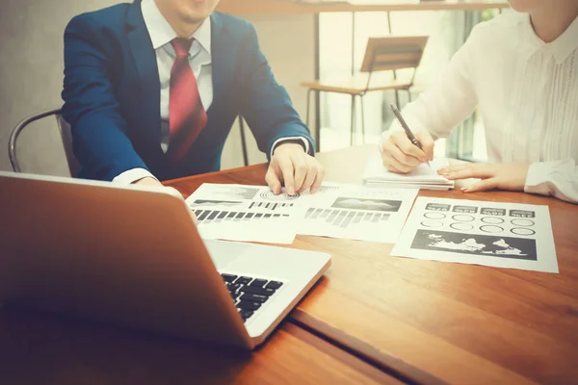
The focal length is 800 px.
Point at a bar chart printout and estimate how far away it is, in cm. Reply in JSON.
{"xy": [360, 215], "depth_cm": 145.7}
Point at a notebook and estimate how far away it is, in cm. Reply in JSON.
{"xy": [408, 179], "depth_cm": 162.4}
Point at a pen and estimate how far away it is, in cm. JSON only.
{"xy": [406, 128], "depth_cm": 167.4}
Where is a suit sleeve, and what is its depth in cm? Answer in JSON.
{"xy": [94, 104], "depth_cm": 189.1}
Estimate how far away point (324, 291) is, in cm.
120.1
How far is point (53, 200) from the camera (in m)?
1.013
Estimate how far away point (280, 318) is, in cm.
111.9
